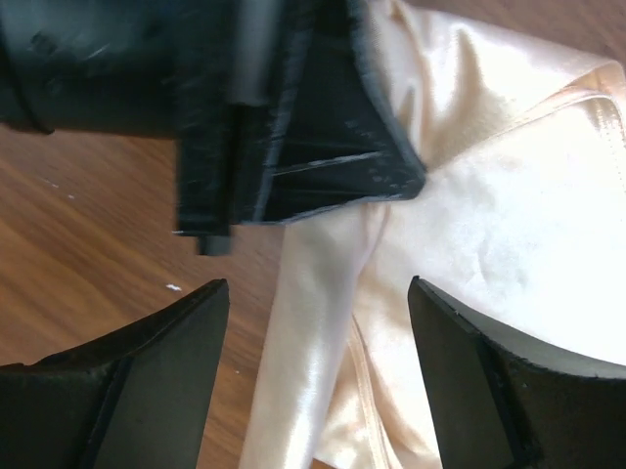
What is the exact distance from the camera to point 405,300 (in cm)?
20.8

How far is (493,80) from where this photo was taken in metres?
0.159

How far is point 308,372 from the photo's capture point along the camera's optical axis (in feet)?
0.644

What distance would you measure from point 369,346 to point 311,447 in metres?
0.062

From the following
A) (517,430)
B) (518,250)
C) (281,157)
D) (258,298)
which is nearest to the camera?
(517,430)

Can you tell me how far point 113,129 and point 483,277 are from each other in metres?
0.176

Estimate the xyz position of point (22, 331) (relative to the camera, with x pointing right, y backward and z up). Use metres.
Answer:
(-0.196, -0.249, -0.060)

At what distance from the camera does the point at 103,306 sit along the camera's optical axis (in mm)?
233

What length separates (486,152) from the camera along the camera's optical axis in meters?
0.173

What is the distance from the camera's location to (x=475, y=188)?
18.0 centimetres

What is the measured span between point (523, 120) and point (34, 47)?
0.171m

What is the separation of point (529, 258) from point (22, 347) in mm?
318

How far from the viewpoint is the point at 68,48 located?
2.98 inches

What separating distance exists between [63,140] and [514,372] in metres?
0.221

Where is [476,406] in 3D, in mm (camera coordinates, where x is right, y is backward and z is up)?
(35, -86, -38)

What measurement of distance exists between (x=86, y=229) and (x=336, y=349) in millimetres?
153

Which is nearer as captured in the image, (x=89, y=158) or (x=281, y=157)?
(x=281, y=157)

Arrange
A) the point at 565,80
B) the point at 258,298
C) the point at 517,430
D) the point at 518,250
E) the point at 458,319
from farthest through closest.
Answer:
1. the point at 258,298
2. the point at 518,250
3. the point at 565,80
4. the point at 458,319
5. the point at 517,430

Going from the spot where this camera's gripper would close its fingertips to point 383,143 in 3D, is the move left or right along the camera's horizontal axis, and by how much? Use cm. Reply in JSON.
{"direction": "right", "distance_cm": 2.4}

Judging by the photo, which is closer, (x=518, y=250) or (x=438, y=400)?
(x=438, y=400)

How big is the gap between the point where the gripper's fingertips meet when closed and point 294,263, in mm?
51

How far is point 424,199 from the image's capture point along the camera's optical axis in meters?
0.185

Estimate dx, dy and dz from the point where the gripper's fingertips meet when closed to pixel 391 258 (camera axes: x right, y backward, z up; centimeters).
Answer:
(3.8, -5.0, 0.9)

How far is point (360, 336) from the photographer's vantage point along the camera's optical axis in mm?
220

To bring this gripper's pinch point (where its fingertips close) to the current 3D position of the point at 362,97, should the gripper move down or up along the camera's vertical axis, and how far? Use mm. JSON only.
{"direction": "up", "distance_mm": 63}

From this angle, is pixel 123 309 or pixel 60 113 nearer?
pixel 60 113

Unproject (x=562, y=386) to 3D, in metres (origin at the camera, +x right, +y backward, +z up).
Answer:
(0.035, -0.055, -0.021)
